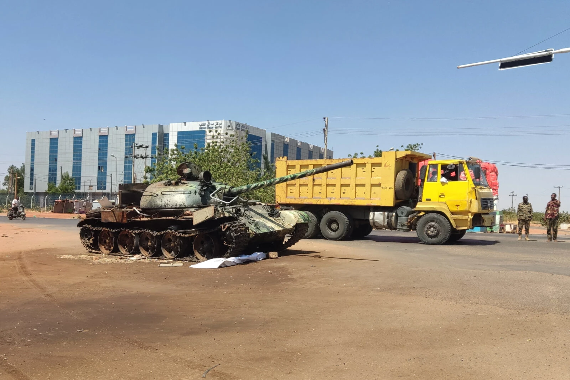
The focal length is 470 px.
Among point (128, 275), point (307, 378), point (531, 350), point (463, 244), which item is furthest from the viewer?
point (463, 244)

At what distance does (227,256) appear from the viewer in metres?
11.1

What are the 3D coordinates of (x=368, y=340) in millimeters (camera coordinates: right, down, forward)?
(902, 1614, 5027)

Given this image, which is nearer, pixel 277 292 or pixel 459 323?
pixel 459 323

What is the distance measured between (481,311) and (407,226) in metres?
9.96

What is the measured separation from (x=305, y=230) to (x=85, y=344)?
910cm

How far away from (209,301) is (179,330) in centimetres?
164

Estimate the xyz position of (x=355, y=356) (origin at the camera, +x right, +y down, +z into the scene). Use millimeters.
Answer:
(677, 1602, 4500)

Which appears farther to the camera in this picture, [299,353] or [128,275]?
[128,275]

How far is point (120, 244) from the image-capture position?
13.4m

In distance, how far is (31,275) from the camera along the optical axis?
31.2ft

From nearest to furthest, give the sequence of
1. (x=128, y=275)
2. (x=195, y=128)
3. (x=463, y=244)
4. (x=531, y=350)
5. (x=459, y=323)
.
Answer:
1. (x=531, y=350)
2. (x=459, y=323)
3. (x=128, y=275)
4. (x=463, y=244)
5. (x=195, y=128)

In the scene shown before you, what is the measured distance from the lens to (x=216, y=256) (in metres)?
11.5

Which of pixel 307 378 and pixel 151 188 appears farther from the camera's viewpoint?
pixel 151 188

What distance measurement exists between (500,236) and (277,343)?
1843 cm

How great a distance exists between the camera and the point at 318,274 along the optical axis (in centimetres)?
948

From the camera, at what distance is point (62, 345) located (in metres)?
4.79

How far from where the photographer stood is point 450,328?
5.48m

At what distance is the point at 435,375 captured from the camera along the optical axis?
13.2 feet

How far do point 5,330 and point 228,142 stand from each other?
36789mm

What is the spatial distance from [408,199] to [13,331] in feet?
45.4

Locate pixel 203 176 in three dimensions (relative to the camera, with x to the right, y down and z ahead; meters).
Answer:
(-2.23, -0.38, 12.88)

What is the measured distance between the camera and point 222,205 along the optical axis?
1223 cm
